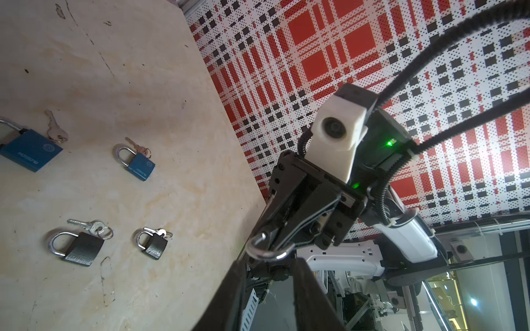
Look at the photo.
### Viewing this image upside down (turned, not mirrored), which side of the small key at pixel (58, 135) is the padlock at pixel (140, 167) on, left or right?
left

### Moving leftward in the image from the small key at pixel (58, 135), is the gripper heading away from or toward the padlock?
away from

